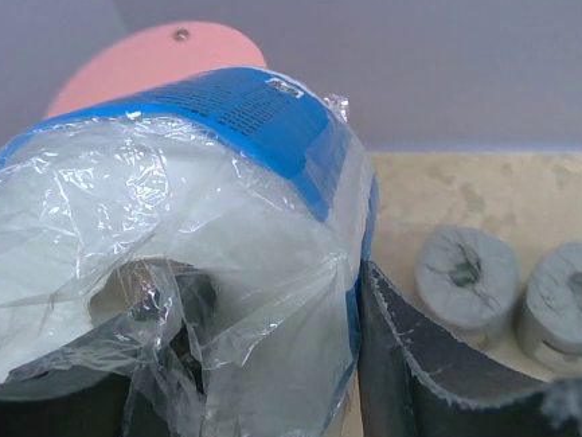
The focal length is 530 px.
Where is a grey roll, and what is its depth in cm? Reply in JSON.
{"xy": [465, 268], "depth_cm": 53.6}
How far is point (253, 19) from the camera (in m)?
0.635
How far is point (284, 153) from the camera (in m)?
0.125
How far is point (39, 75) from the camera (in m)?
0.526
